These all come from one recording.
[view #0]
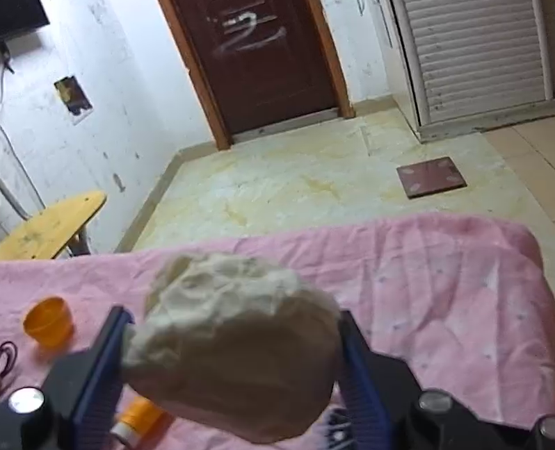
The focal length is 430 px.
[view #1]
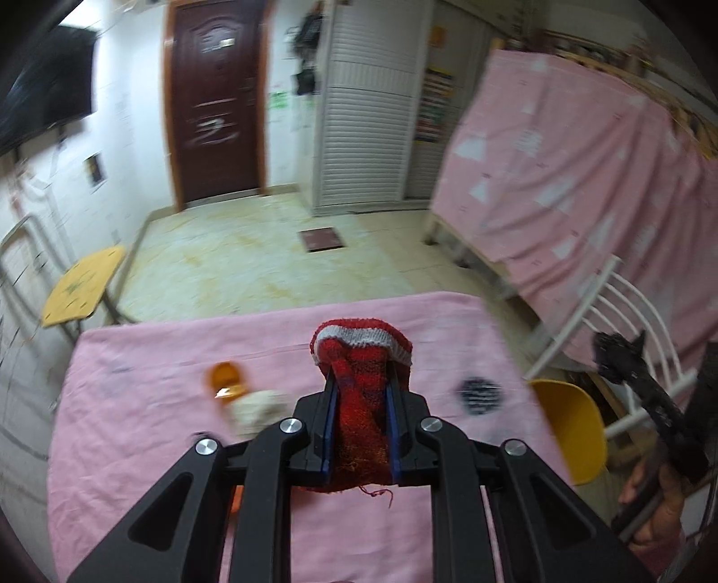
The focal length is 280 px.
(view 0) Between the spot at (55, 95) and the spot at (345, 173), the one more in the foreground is the spot at (55, 95).
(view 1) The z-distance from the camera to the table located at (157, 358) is 24 cm.
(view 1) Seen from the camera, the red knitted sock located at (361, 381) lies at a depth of 10 cm.
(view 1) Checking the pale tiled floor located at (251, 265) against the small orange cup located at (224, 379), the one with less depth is the small orange cup.
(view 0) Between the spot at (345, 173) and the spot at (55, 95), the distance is 136 cm.
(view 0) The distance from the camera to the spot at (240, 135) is 273 cm.
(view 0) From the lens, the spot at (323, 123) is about 260 cm away.
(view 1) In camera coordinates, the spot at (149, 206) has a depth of 182 cm.
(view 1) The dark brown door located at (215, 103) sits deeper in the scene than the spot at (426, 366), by 128 cm.
